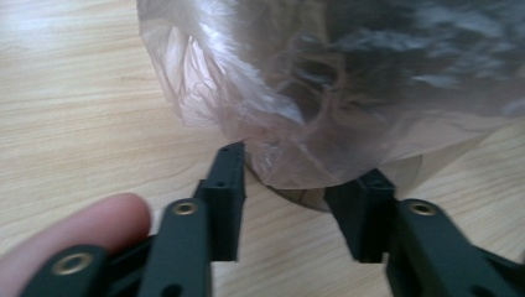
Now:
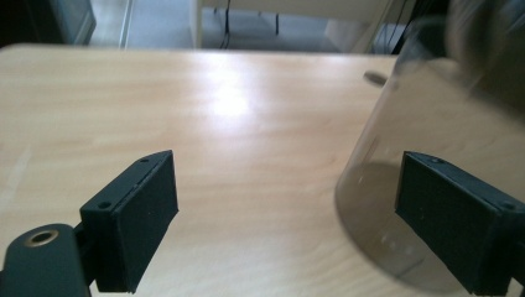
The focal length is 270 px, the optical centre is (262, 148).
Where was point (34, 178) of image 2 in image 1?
out of view
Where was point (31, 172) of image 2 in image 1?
out of view
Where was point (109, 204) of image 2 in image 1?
on the gripper
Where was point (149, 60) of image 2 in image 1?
out of view
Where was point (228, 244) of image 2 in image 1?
[60, 176]
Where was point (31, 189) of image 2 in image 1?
out of view
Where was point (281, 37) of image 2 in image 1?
out of view
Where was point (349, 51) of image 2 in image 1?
out of view
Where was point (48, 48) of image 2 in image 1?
out of view
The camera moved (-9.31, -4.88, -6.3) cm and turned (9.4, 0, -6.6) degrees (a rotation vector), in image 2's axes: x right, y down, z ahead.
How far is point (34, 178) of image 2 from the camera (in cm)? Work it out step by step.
In image 1: out of view, so can't triangulate
Depth ≈ 22.4 cm
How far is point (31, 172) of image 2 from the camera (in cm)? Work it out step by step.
In image 1: out of view, so can't triangulate
Depth ≈ 22.8 cm
